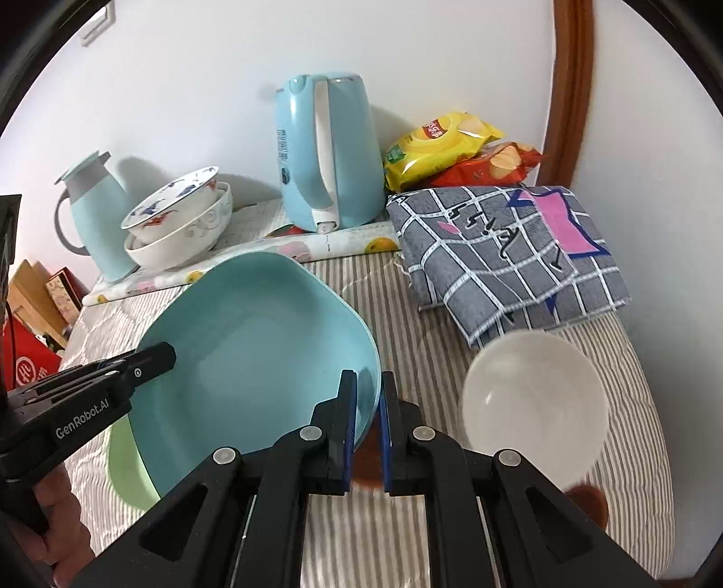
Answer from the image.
Query: Between the white bowl at pixel (x=533, y=398) and the spot at pixel (x=596, y=312), what's the distance?
A) 13.6 cm
B) 25.4 cm
Result: A
Query: The spot at pixel (x=375, y=277) — depth?
A) 31.0 cm
B) 10.0 cm
C) 17.6 cm
D) 5.7 cm
Result: A
Query: Compute the depth of the folded grey checked cloth at pixel (x=511, y=253) in camera coordinates.
A) 38.8 cm
B) 26.6 cm
Result: B
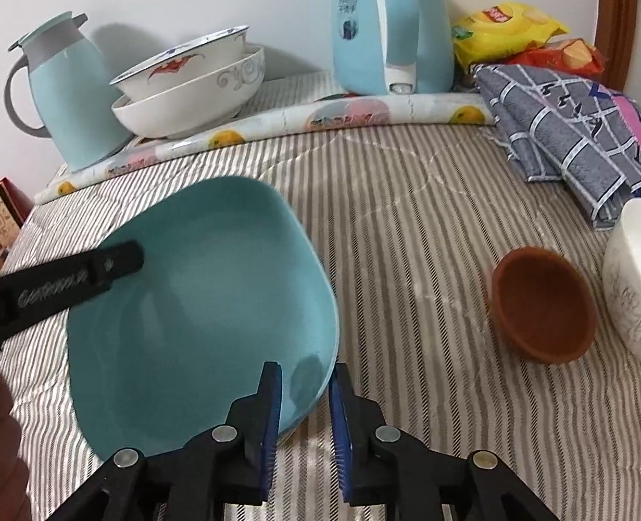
Query: Between the brown bowl at pixel (x=542, y=306) and the spot at pixel (x=92, y=171), what's the distance?
A) 293.4 cm
B) 159.7 cm
C) 86.9 cm
D) 47.3 cm
Result: D
Query: The spot at pixel (x=52, y=361) — depth?
A) 18.9 cm
B) 9.9 cm
Result: A
Query: Compute the depth of the brown bowl at pixel (x=542, y=306) in camera coordinates.
A) 31.0 cm
B) 15.9 cm
Result: B
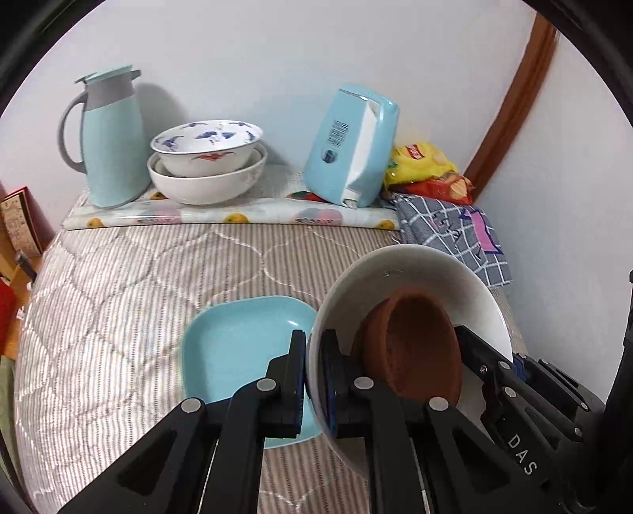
Query: Between the teal square plate at pixel (x=237, y=348) and the white bowl at pixel (x=431, y=277), what's the distance?
A) 19.6 cm
B) 31.2 cm
Result: A
Query: The teal square plate at pixel (x=237, y=348) — depth?
A) 77.9 cm
B) 42.9 cm
C) 141.7 cm
D) 23.6 cm
Result: D
Query: Compute the depth of the white bowl at pixel (x=431, y=277) in camera coordinates.
A) 6.7 cm
B) 13.4 cm
C) 1.7 cm
D) 3.3 cm
Result: B
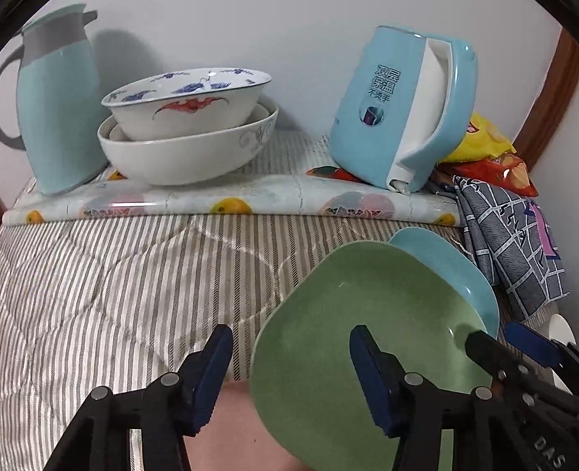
Query: Between the pink plate at pixel (x=234, y=440) and the rolled fruit-print mat at pixel (x=229, y=204), what's the distance?
A) 4.4 cm
B) 9.1 cm
C) 18.6 cm
D) 2.2 cm
Result: C
Query: The spot at pixel (x=485, y=347) — depth?
A) 5.6 cm
B) 3.0 cm
C) 10.4 cm
D) 1.6 cm
Result: C
Query: Compute the depth of the rolled fruit-print mat at pixel (x=229, y=204) in camera coordinates.
A) 11.6 cm
B) 22.1 cm
C) 6.1 cm
Result: B
